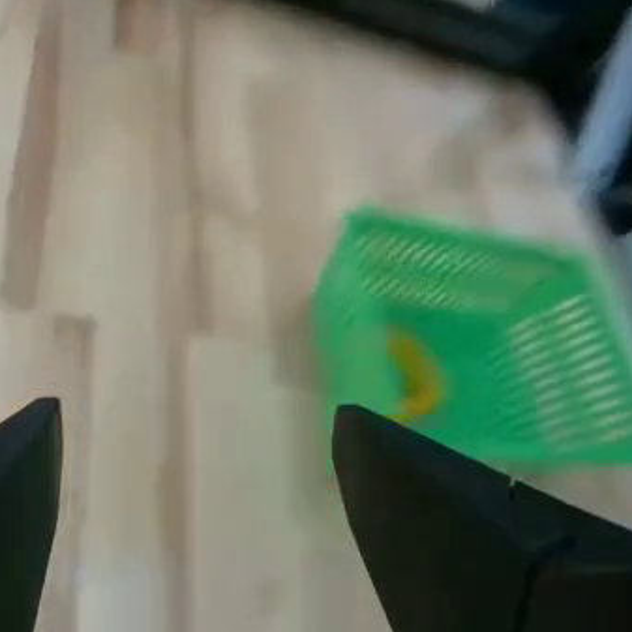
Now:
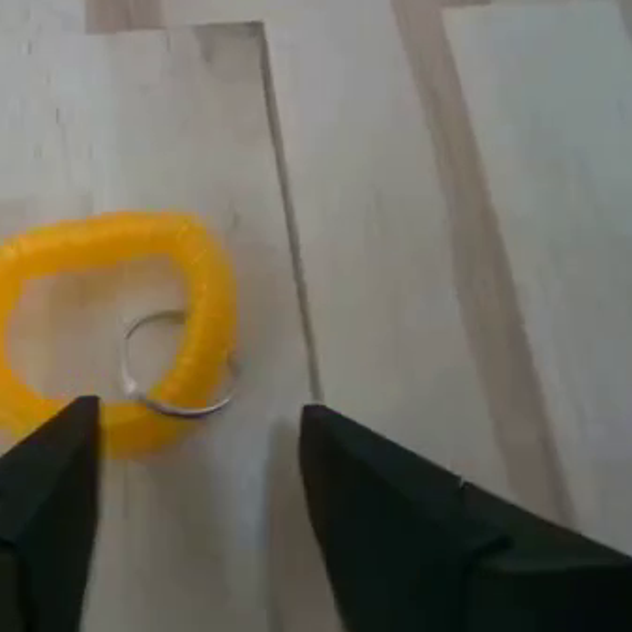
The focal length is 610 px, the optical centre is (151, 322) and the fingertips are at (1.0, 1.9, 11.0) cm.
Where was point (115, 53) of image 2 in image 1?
[6, 323]
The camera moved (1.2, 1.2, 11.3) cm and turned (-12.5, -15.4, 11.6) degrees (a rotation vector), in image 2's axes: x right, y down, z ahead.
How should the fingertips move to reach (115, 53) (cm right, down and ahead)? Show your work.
Match in image 1: (6, 323)
Lens distortion: small
With the camera's turn undone = (6, 323) rotated by (12.5, 15.4, -11.6) degrees = (161, 202)
Shift in y = 202 − 53 = 149 px
Pixels from centre = 202 − 322 = -120 px
Depth = (focal length × move down − pixels from centre × move ahead) / shift = (610 × 1.2 − (-120) × 11.3) / 149 = (732 − (-1356)) / 149 = 2088 / 149 = 14.0 cm
Right of the camera = (x − centre x) × depth / focal length = (115 − 151) × 14.0 / 610 = -0.8 cm
Down from the camera = (y − centre y) × depth / focal length = (53 − 322) × 14.0 / 610 = -6.2 cm
From the fingertips = (right, down, depth) − fingertips = (-0.8, -6.2, 14.0) − (1.0, 1.9, 11.0) = (-1.8, -8.1, 3.0) cm
Would closing now pinch that exact spot? no
